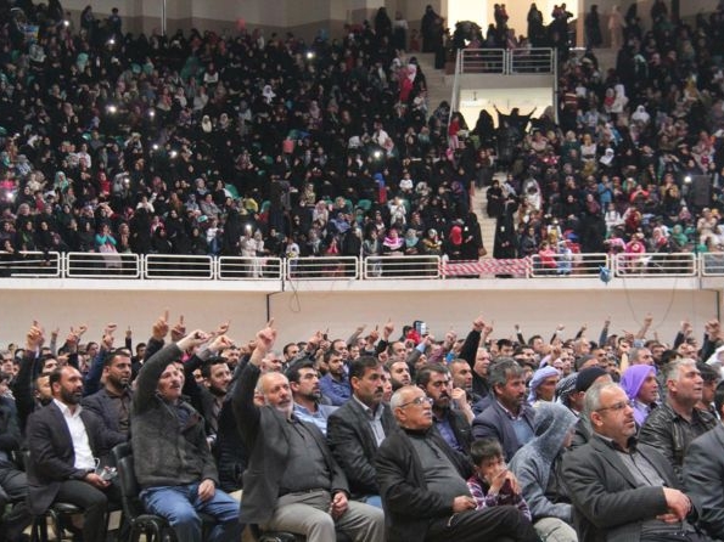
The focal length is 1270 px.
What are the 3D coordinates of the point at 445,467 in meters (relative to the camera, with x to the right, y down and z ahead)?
(0.51, 1.19, 7.65)

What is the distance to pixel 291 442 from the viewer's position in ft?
26.1

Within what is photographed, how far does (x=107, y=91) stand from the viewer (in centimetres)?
2689

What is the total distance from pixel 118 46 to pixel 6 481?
21498 mm

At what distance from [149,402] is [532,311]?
16724mm

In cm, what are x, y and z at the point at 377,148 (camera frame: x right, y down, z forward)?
(34, -264, 2742)

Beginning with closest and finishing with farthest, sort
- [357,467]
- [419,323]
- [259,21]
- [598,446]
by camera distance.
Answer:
[598,446] → [357,467] → [419,323] → [259,21]

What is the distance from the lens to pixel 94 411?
29.2 feet

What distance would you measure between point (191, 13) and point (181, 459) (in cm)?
2605

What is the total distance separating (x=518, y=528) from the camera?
23.7ft

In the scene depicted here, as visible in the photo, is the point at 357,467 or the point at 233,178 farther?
the point at 233,178

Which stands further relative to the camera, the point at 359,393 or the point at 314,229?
the point at 314,229

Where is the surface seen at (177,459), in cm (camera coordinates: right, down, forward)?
(-119, 122, 817)

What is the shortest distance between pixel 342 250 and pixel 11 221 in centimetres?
615

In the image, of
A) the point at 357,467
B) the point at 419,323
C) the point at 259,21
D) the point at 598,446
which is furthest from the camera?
the point at 259,21

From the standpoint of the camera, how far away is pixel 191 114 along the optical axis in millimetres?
27992

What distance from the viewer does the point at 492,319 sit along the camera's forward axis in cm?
2433

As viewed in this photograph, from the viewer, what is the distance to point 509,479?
7223 millimetres

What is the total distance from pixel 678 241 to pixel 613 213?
5.22 ft

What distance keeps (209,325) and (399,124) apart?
700 cm

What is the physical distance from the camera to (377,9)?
33185 millimetres

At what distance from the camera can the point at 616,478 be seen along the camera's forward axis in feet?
21.8

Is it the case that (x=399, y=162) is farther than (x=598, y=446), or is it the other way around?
(x=399, y=162)
